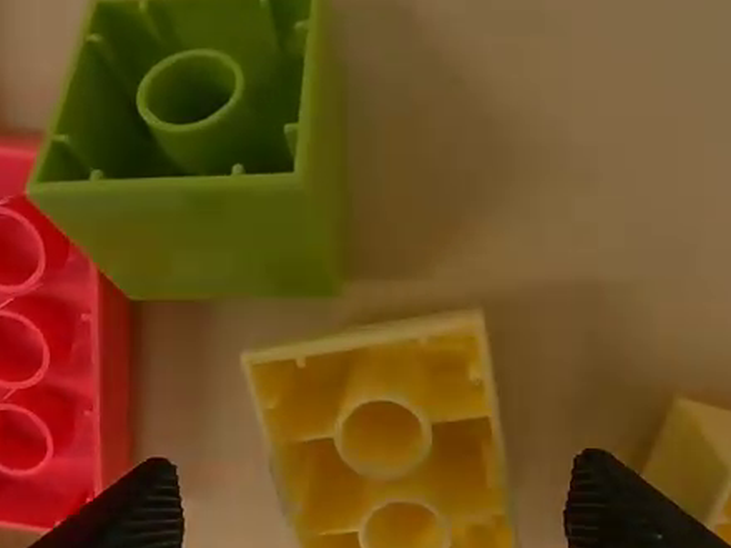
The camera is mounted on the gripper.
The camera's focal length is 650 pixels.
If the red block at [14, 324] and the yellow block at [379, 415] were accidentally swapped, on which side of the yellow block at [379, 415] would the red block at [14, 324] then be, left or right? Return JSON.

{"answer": "right"}

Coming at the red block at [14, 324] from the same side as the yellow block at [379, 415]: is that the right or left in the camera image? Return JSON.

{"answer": "right"}

